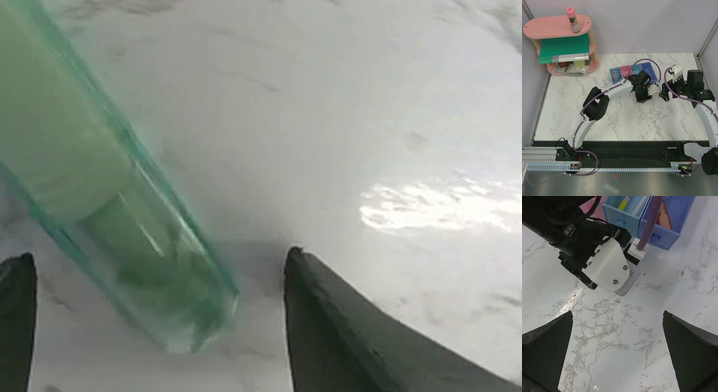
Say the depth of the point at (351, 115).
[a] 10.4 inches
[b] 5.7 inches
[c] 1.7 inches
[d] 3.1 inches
b

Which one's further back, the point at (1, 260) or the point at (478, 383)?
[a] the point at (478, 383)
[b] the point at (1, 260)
b

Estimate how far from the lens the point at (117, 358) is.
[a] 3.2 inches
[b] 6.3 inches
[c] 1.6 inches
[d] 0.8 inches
b

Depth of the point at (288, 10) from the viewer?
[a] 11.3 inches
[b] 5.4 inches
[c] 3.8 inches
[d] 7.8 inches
b

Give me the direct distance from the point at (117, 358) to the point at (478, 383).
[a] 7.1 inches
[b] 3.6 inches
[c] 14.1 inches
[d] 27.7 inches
b

